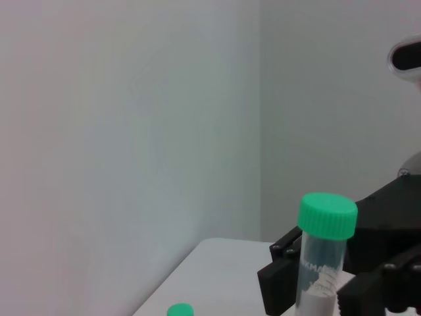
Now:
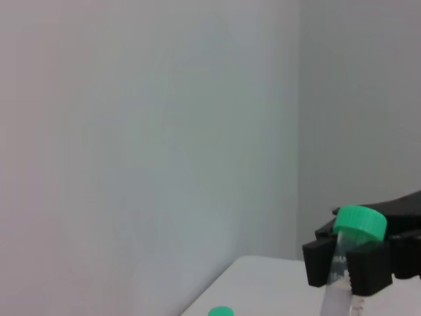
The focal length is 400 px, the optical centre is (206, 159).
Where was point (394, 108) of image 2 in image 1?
[353, 85]
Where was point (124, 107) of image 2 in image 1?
[72, 90]
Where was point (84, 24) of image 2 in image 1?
out of view
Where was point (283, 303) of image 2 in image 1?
[247, 286]
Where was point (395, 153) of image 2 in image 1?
[354, 130]
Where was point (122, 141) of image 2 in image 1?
[70, 128]
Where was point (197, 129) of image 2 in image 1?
[155, 111]
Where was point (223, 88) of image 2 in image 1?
[181, 67]
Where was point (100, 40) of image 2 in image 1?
[40, 16]
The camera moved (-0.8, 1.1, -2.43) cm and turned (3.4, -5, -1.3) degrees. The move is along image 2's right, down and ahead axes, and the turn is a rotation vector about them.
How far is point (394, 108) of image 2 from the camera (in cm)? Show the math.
Same point in image 1: (353, 85)
Lens distortion: small
With the camera's turn undone = (353, 85) rotated by (-3.4, 5, 1.3) degrees = (394, 111)
Shift in y = 111 − 108 = 3 px, too small to triangulate
Depth ≈ 96.6 cm
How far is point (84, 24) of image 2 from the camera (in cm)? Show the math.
Same point in image 1: out of view, so can't triangulate
Depth ≈ 41.8 cm
